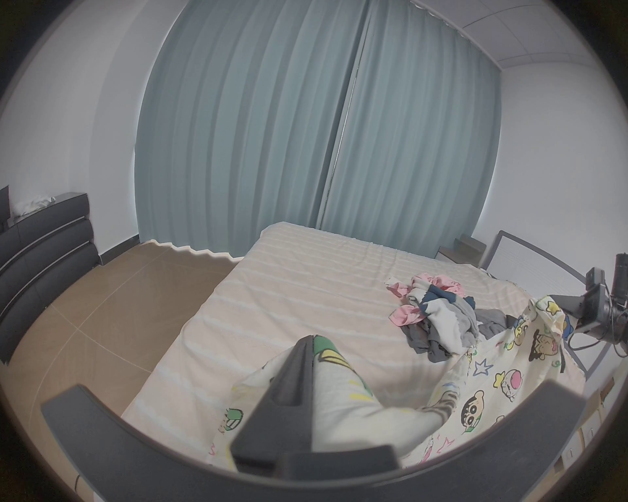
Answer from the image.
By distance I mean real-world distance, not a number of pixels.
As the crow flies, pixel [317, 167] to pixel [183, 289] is 1199 millimetres.
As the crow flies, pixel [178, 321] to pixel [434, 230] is 2049 millimetres.
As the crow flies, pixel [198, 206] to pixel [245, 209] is 393 millimetres.
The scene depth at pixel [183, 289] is 898 millimetres.
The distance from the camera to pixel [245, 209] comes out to 1205 millimetres.
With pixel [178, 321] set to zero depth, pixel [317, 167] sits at 402 millimetres.
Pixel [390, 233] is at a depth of 1347 millimetres.
